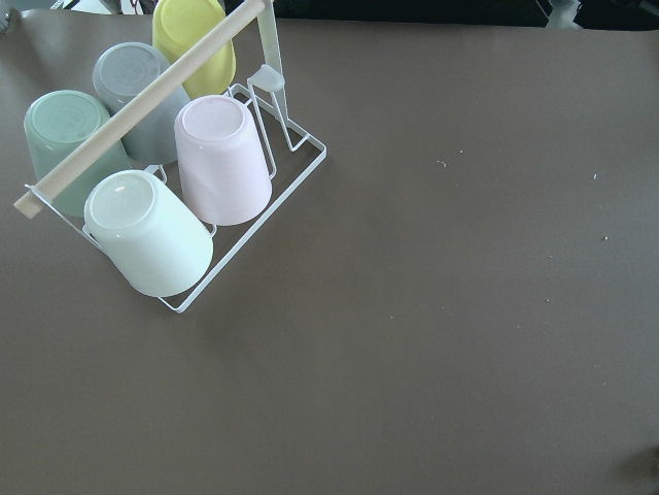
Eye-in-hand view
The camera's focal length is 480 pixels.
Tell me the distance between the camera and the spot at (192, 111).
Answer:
34.6 centimeters.
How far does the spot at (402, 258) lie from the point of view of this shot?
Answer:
48.2 centimeters.
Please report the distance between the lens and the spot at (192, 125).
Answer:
34.0 centimeters.
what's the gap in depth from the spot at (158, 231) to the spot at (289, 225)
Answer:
16.8 centimeters.
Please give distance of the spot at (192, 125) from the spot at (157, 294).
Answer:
13.2 centimeters.
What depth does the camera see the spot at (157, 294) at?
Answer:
37.3 centimeters.
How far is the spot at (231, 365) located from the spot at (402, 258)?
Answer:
19.5 centimeters.
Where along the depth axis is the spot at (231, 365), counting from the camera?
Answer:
44.3 centimeters.
